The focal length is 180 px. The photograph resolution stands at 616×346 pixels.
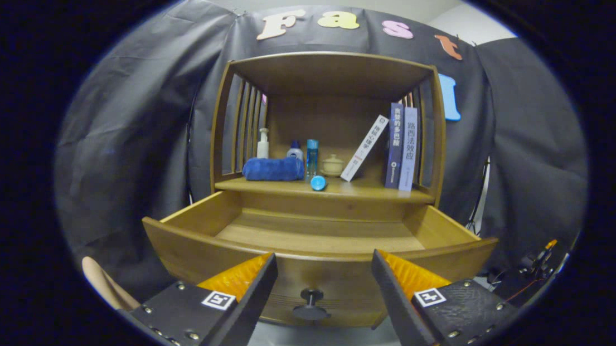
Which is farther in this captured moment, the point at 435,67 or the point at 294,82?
the point at 294,82

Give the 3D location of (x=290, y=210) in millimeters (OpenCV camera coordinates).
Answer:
(-51, 120, 498)

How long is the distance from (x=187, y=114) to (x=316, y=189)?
0.745 meters

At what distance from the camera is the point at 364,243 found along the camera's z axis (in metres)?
0.362

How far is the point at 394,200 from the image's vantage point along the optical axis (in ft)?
1.147

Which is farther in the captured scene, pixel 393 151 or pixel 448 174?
pixel 448 174

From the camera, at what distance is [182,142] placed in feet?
2.186

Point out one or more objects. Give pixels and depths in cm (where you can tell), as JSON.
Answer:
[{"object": "white book", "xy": [364, 148], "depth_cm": 50.8}, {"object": "cabinet", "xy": [327, 139], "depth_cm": 69.3}, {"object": "square coded marker", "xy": [218, 300], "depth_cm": 6.0}, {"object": "drawer knob", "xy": [311, 306]}]

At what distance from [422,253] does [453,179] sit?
751 millimetres

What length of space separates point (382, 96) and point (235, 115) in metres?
0.515

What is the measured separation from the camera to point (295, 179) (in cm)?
50.7

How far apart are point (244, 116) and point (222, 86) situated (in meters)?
0.163

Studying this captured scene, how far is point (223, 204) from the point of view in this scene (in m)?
0.413

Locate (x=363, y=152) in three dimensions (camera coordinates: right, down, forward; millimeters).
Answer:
(158, -69, 510)

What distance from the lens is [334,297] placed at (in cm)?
15.9

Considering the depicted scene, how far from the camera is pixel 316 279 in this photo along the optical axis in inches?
6.14

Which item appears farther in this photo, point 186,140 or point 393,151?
point 186,140

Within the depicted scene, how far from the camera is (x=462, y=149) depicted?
632 mm
